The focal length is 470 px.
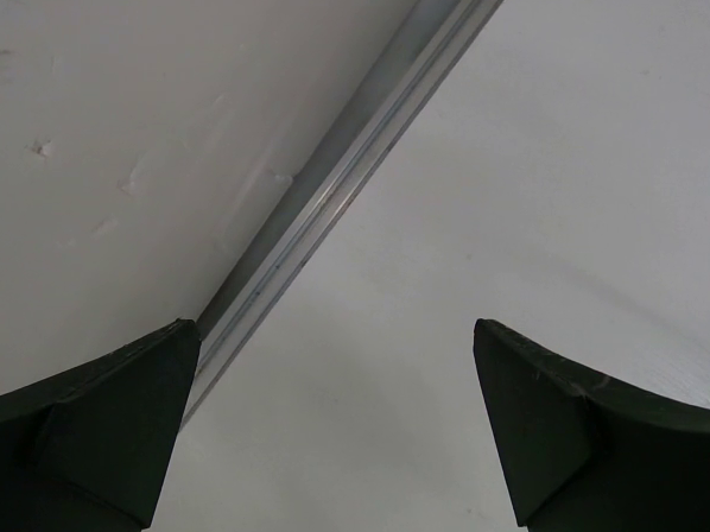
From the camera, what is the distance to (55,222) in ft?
0.941

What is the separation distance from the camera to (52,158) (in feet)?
0.871

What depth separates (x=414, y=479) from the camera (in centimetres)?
29.8

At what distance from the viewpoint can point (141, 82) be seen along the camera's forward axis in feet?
0.936

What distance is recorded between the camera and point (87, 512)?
0.088 meters

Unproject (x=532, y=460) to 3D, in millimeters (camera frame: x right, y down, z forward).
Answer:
(40, 43, 102)

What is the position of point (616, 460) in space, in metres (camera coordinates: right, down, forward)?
(0.039, 0.029, 0.069)

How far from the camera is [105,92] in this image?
0.885 ft

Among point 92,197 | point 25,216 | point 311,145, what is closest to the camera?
point 25,216

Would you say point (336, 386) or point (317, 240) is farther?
point (317, 240)

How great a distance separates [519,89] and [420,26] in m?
0.164

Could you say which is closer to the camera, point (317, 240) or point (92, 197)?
point (92, 197)

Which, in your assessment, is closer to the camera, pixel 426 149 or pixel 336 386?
pixel 336 386

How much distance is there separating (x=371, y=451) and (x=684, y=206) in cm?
25.8

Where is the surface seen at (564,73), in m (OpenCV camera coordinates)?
(0.155, -0.143, 0.346)

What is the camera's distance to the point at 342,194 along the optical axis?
39.1cm

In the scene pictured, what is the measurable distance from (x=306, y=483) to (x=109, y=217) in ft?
0.752

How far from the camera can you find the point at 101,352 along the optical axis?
37.3cm

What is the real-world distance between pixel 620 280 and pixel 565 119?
0.123 meters

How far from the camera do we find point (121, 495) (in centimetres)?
10.1

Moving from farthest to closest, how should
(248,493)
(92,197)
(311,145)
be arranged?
(311,145) > (248,493) > (92,197)

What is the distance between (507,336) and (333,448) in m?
0.234

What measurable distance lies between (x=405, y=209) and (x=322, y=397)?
15.3cm
